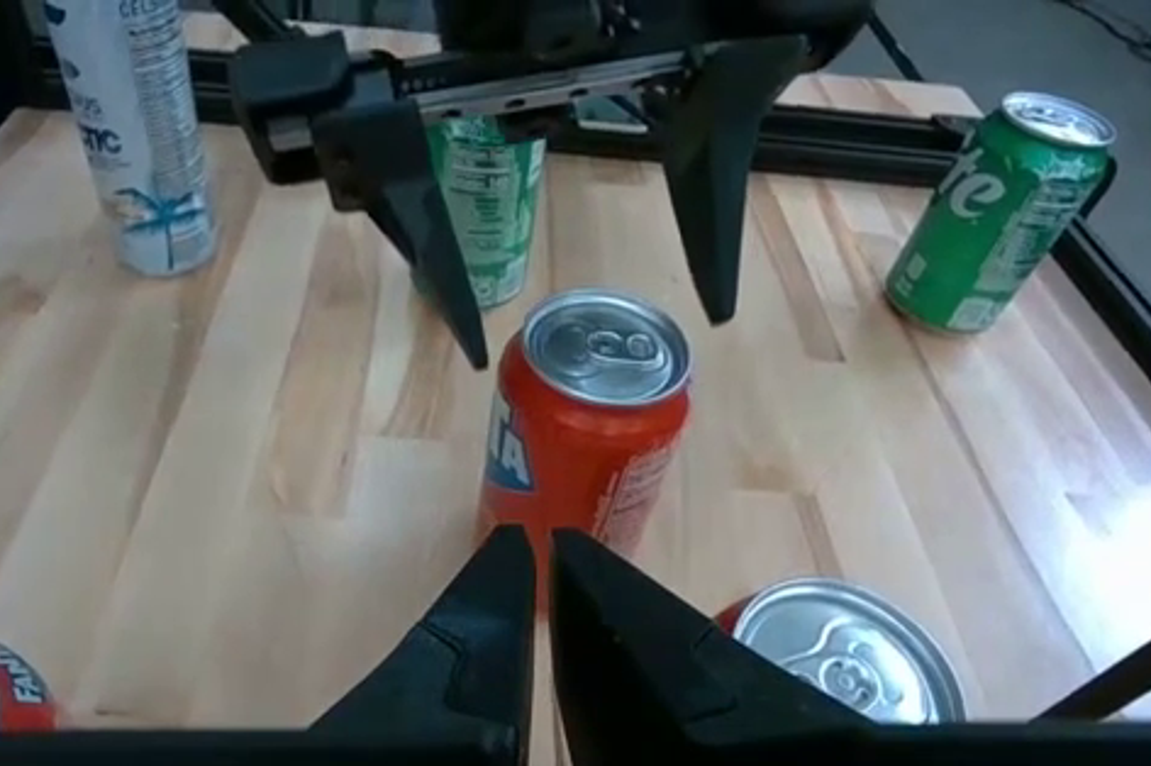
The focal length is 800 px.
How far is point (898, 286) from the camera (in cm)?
47.6
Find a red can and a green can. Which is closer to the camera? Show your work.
Red can: pixel (591, 411), depth ≈ 24.1 cm
Green can: pixel (1030, 169), depth ≈ 39.2 cm
Compare the depths: 24.1 < 39.2
Closer to the camera: red can
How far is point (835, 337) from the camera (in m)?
0.463
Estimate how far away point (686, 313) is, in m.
0.467
